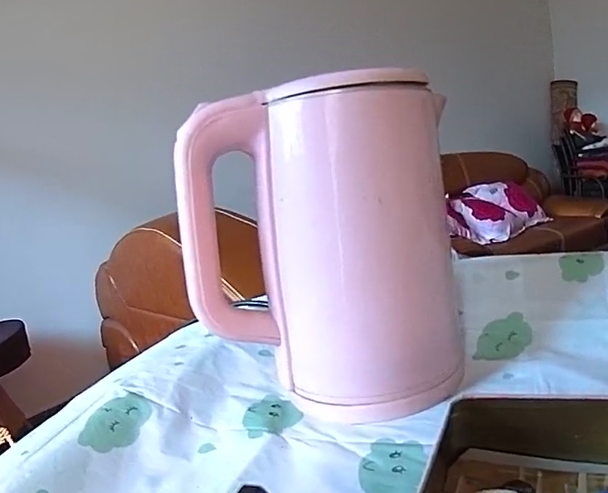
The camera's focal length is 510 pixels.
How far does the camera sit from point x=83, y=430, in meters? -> Roughly 0.319 m.
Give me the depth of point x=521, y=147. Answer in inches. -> It's roughly 156.6 in from the lens.
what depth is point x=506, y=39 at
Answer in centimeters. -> The camera is 384.4 cm from point x=506, y=39.
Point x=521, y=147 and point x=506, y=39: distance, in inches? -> Roughly 38.2 in.
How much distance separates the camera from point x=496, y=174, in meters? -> Its depth is about 3.292 m.
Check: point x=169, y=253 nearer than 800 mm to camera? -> no
